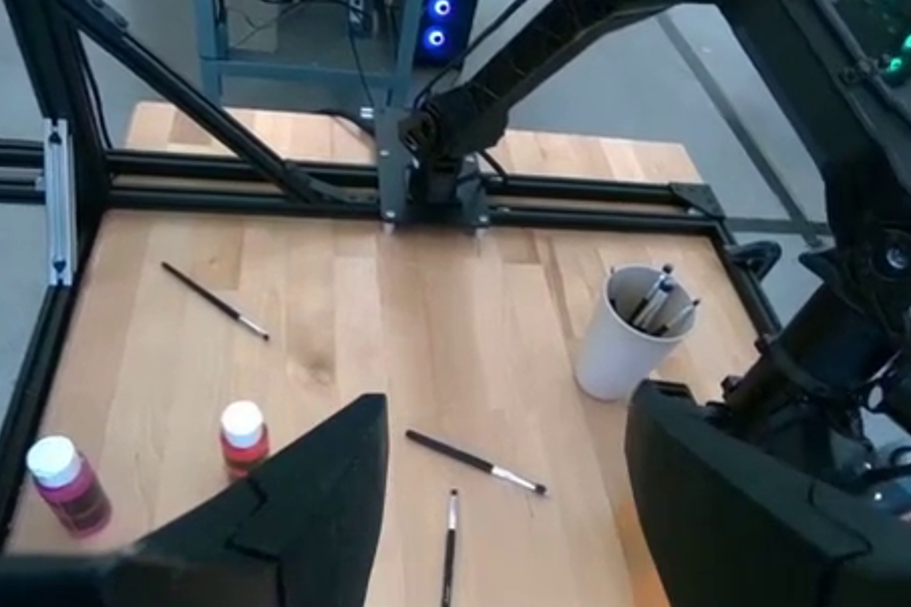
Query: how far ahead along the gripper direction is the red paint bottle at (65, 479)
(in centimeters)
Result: 25.6cm in the pointing direction.
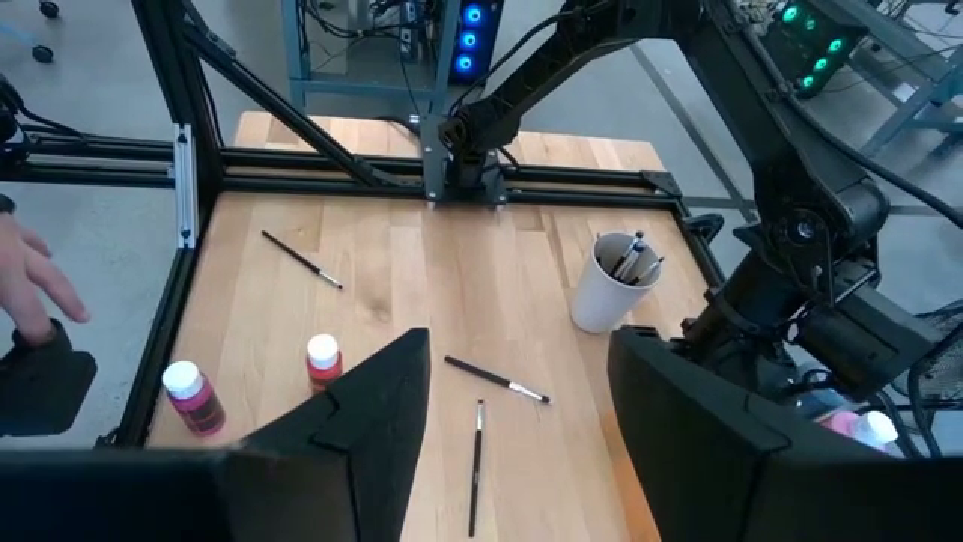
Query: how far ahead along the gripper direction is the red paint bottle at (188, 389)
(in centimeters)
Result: 25.5cm in the pointing direction.
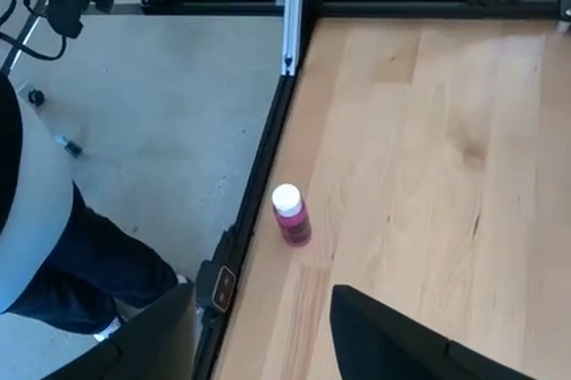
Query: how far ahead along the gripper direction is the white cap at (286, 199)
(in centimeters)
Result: 30.4cm in the pointing direction.
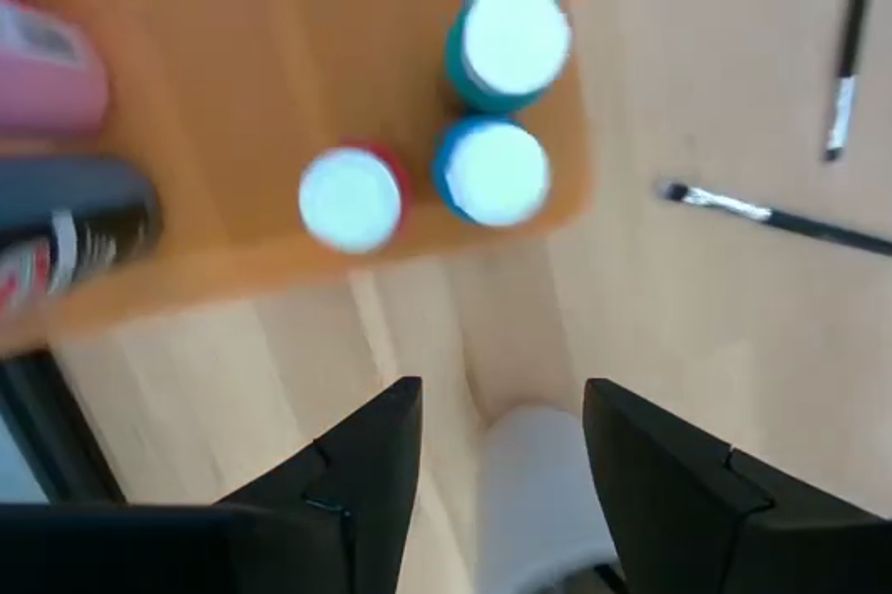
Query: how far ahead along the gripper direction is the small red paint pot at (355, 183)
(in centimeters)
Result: 4.9cm in the pointing direction.
